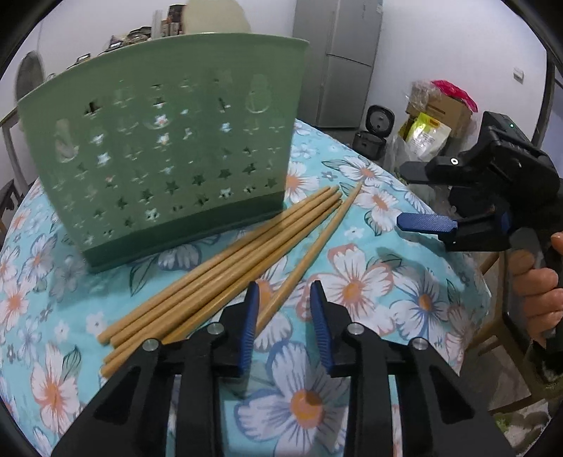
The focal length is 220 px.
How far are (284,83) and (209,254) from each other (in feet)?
0.394

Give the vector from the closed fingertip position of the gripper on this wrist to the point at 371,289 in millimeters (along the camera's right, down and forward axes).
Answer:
(60, 0, 2)

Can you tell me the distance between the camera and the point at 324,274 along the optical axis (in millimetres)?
139

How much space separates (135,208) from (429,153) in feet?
5.067

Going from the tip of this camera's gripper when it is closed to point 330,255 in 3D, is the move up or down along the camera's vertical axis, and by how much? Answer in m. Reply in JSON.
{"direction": "up", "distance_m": 0.022}

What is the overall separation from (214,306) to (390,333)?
10.6 centimetres

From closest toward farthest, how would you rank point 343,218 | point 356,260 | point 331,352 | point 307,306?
point 331,352
point 307,306
point 356,260
point 343,218

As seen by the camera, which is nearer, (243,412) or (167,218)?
(243,412)

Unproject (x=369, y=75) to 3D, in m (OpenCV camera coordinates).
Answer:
(0.844, -1.548, 1.521)

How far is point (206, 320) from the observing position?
0.109m

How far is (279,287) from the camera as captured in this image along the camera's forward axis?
0.130 meters

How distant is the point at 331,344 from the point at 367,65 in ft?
7.418

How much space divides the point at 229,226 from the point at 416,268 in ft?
0.496

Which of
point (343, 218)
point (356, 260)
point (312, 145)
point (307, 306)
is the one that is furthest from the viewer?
point (312, 145)

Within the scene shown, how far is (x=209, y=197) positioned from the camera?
0.457 ft

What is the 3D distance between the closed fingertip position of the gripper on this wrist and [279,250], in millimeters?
30

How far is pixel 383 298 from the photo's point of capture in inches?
5.05

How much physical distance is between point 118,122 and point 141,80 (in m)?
0.024

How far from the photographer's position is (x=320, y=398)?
0.085 metres

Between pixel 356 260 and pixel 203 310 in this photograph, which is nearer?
pixel 203 310

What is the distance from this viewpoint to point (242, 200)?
15.7 cm

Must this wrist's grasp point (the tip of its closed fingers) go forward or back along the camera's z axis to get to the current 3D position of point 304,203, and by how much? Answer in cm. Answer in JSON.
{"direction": "forward", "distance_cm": 5.4}

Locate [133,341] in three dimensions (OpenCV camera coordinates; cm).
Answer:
(-8.1, 5.7, 8.7)

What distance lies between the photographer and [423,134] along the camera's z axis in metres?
1.113

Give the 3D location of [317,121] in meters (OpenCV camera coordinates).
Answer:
(0.312, -1.018, 1.690)

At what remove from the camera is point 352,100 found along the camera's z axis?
5.460 ft

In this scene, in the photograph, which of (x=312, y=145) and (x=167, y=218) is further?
(x=312, y=145)
